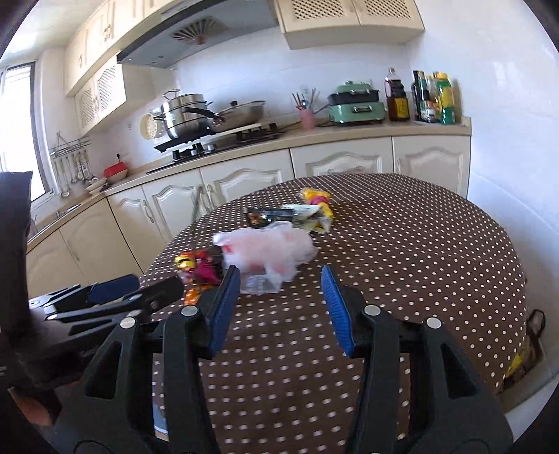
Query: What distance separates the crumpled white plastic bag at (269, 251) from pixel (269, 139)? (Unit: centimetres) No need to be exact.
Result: 76 cm
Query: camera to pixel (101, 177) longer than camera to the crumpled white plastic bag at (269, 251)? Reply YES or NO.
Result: YES
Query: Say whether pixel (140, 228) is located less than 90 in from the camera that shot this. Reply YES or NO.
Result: YES
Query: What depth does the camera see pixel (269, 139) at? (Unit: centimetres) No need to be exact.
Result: 89 cm
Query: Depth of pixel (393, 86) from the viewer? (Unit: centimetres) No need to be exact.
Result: 84 cm
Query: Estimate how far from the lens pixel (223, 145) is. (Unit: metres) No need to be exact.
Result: 1.06 m
